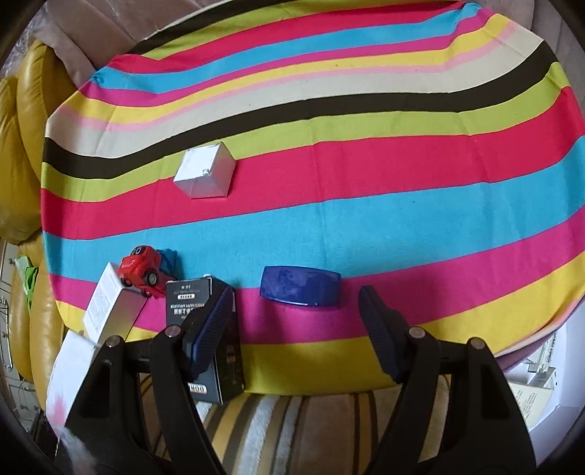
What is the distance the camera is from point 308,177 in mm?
196

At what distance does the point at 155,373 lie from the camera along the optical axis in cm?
4.8

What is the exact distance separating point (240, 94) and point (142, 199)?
20.2 centimetres

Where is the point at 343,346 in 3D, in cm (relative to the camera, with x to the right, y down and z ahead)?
(3.2, 8.0, 13.4)

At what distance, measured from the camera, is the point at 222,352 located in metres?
0.12

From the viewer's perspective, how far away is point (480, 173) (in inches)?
6.43

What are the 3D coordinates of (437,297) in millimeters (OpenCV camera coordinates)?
(102, 50, 133)

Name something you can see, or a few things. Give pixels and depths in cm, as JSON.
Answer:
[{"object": "red toy car", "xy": [143, 270], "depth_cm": 13.5}, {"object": "black box", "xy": [181, 306], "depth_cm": 12.5}, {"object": "striped cloth", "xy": [329, 183], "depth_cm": 18.9}, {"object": "blue case", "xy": [300, 285], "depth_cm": 13.1}, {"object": "small white cube", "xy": [205, 172], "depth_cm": 17.8}, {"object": "long white carton", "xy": [110, 307], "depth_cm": 13.9}]

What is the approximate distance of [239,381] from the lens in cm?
12.5

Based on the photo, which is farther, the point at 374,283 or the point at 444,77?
the point at 444,77

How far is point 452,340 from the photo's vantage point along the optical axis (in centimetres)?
11.7

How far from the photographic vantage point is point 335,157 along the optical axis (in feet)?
0.66

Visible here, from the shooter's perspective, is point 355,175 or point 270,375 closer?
point 270,375

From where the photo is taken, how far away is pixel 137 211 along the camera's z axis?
8.95 inches

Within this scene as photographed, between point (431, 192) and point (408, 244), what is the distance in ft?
0.18

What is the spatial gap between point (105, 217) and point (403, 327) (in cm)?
36.4

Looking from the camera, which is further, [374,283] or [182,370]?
[374,283]
